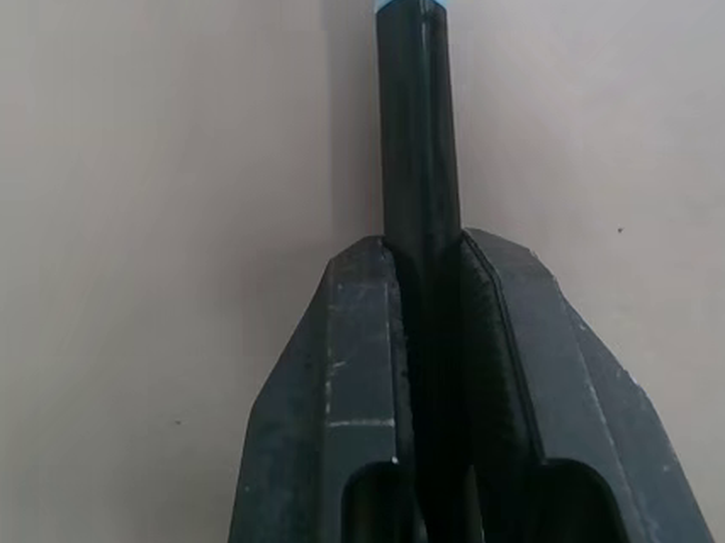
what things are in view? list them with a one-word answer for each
gripper, stick, surface
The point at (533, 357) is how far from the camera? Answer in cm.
Around 6.6 cm
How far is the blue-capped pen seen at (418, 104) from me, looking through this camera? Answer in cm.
Around 9.6 cm
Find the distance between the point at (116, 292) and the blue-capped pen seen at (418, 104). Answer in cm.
Around 5.2 cm
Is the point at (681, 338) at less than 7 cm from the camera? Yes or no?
No
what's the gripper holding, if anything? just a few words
a dark pen-like stick
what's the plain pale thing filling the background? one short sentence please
it's a flat, light-colored surface, probably a tabletop.
